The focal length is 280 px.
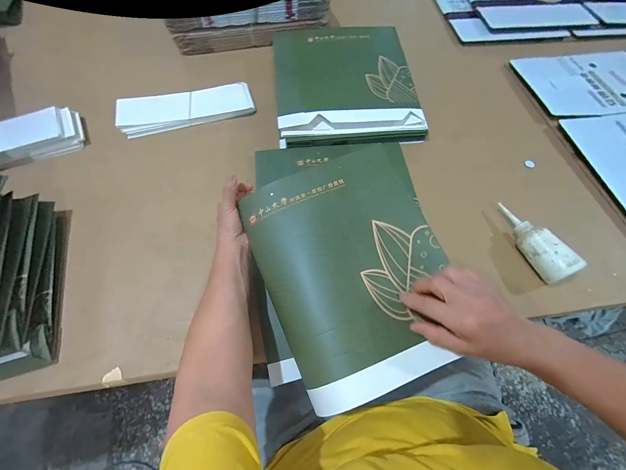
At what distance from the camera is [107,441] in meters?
0.913

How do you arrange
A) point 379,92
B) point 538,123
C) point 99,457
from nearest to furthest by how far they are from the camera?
point 379,92, point 538,123, point 99,457

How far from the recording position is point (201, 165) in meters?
0.622

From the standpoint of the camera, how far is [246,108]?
654 millimetres

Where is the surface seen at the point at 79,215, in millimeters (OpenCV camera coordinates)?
(-440, -37, 520)

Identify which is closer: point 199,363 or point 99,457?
point 199,363

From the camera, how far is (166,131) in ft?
2.091

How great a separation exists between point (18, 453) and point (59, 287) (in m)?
0.921

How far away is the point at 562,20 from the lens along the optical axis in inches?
31.46

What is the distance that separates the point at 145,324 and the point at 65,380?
121mm

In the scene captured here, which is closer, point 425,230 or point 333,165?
point 425,230

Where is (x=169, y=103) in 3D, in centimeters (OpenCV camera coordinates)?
(-33.1, -30.1, 63.4)

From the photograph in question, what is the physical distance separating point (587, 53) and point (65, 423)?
1.925 metres

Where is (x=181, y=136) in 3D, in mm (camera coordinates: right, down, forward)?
(-303, -228, 637)

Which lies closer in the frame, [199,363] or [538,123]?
[199,363]

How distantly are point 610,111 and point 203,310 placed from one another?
0.989 meters

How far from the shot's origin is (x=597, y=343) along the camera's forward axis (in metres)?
1.100

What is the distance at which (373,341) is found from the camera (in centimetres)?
37.0

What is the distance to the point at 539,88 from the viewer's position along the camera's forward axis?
0.698 metres

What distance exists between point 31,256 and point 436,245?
62.3 cm

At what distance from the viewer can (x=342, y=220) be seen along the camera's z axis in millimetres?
409

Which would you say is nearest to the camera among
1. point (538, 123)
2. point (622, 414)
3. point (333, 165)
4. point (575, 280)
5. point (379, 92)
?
point (622, 414)

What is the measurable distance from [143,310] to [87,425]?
83.5 centimetres
